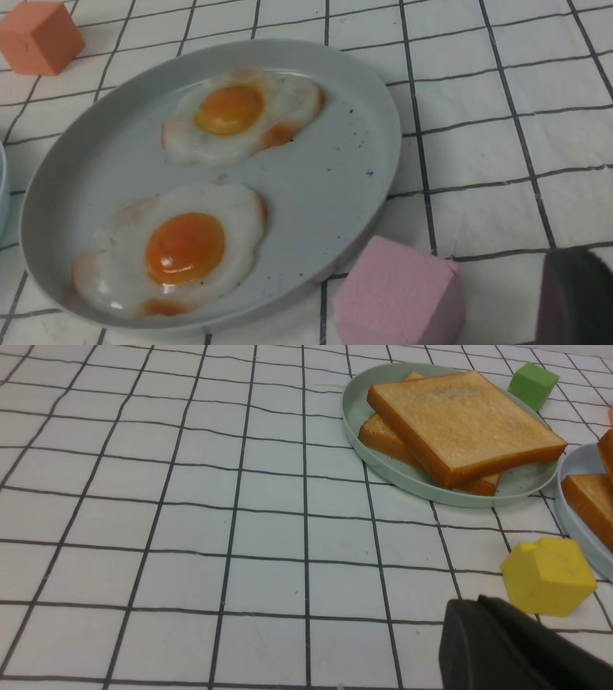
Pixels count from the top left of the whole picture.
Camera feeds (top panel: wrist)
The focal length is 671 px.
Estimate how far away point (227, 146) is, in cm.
35.0
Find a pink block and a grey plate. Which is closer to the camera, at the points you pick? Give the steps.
Pink block: at (398, 311), depth ≈ 22.9 cm
Grey plate: at (330, 184), depth ≈ 32.2 cm
Depths: 22.9 < 32.2
Answer: pink block
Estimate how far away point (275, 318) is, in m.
0.28
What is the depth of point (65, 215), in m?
0.34
